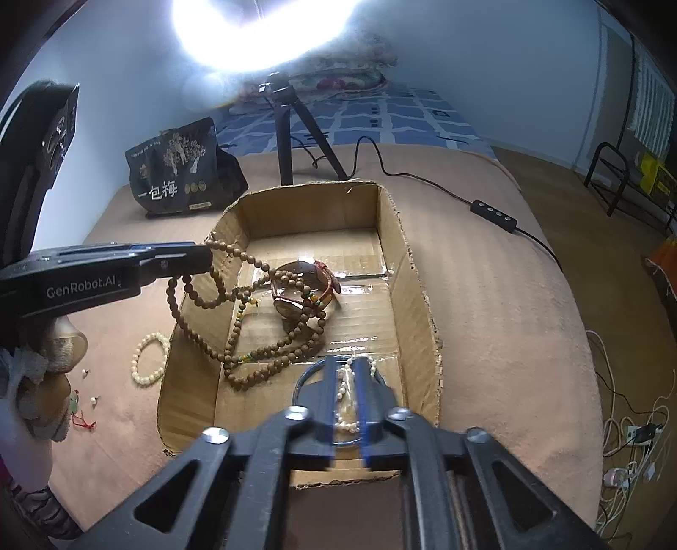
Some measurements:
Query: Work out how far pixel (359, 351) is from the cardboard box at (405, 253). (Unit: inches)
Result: 3.4 in.
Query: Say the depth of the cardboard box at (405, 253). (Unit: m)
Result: 0.195 m.
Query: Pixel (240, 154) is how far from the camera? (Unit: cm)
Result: 53.8 cm.
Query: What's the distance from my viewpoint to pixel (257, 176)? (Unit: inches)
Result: 17.0 in.
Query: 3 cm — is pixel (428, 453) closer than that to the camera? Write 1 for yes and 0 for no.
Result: 0
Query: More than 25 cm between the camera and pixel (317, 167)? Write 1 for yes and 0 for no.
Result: 1
